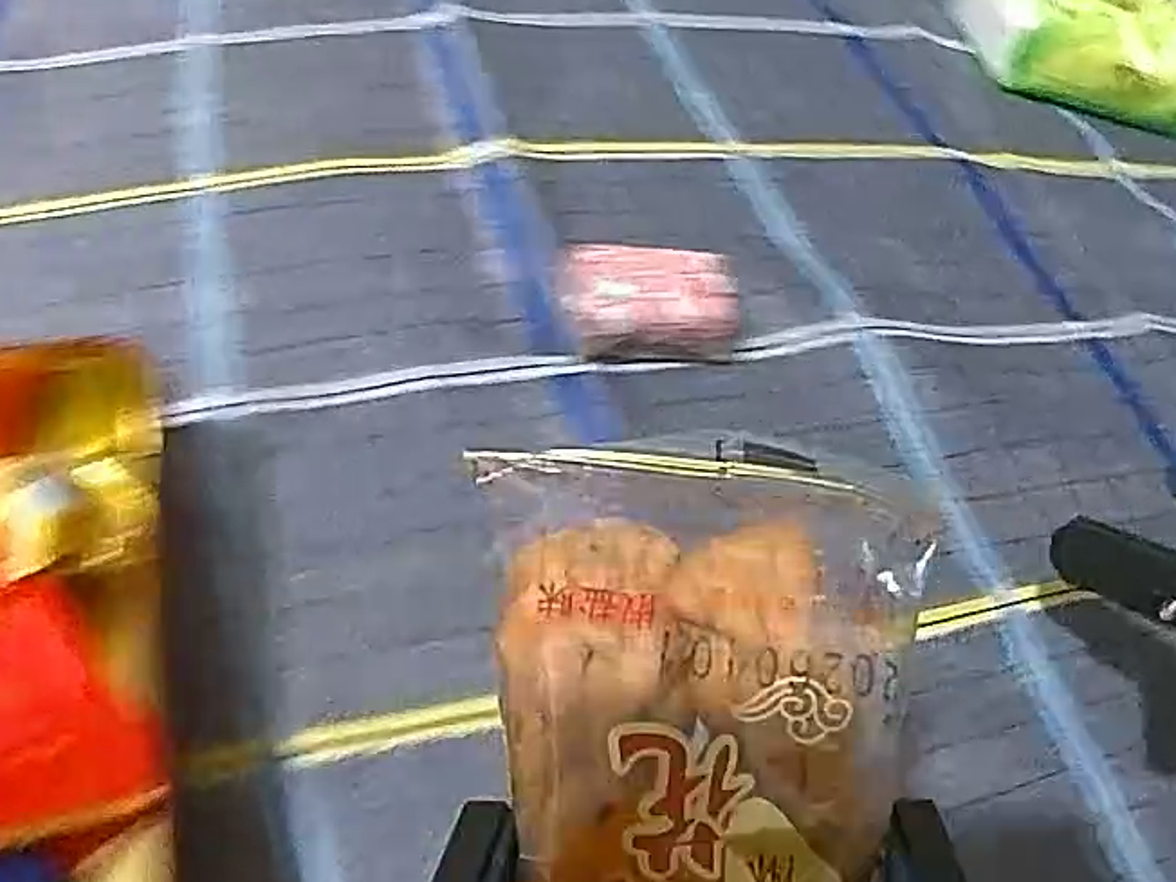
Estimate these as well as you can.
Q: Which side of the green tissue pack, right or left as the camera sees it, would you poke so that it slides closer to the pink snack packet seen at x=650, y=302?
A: right
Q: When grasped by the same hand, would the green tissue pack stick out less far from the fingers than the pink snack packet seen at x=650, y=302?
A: no
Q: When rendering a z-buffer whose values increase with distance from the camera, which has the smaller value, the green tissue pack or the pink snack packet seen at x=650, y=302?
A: the pink snack packet
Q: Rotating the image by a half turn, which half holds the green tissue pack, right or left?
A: left
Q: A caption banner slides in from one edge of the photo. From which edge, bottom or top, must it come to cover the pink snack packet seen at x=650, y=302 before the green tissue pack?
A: bottom
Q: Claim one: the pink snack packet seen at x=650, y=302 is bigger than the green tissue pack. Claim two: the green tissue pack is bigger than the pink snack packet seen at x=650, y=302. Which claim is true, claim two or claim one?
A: claim two
